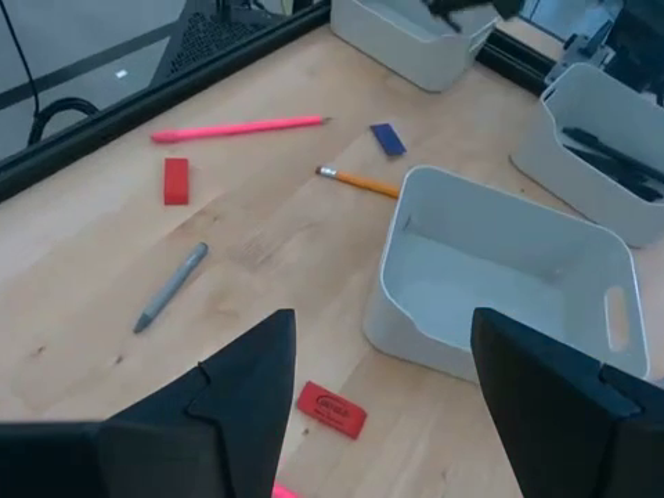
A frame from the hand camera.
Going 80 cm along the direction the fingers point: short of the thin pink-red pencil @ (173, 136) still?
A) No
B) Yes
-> A)
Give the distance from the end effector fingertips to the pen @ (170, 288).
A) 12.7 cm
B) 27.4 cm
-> B)
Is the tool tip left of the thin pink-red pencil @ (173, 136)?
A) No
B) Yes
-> A)
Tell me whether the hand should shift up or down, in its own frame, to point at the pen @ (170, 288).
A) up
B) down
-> B)
